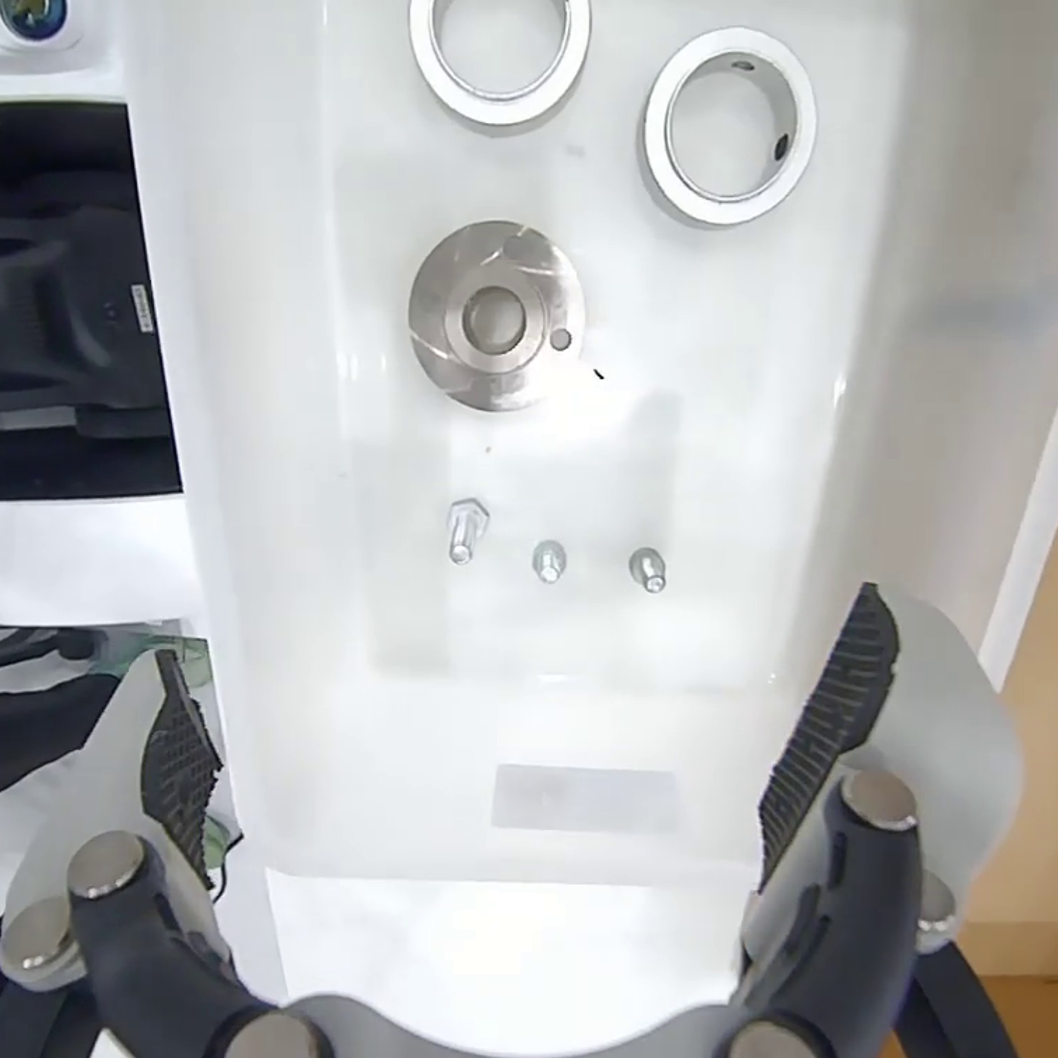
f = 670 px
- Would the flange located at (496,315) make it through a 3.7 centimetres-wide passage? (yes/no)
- no
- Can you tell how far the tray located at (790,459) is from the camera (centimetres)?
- 23.5 centimetres
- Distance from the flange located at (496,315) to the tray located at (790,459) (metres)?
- 0.114 metres
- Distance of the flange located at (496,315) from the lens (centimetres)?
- 20.0 centimetres
